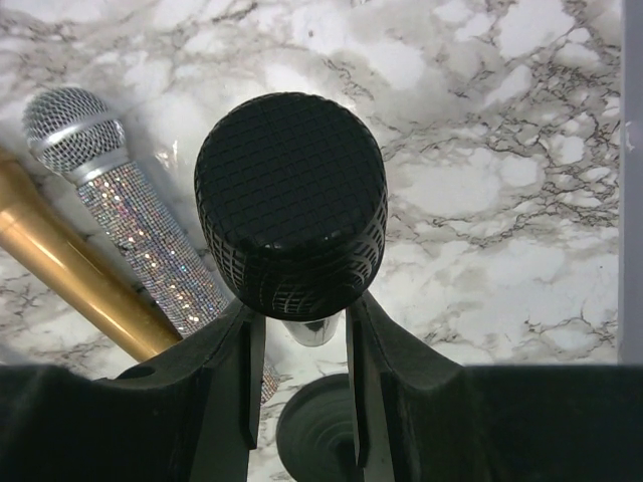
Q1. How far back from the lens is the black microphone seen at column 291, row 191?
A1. Its depth is about 8.5 cm.

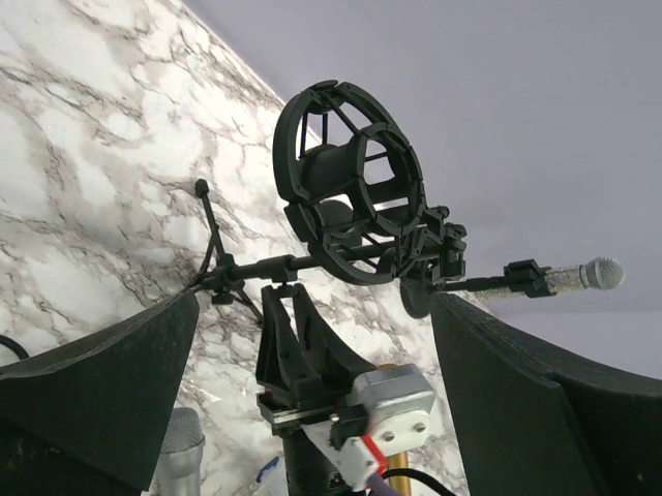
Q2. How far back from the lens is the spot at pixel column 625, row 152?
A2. Its depth is about 54.3 cm.

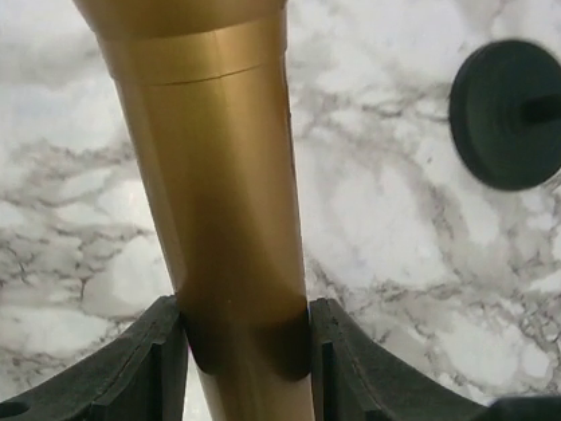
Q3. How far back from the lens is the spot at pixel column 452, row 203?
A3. Its depth is about 37.8 cm.

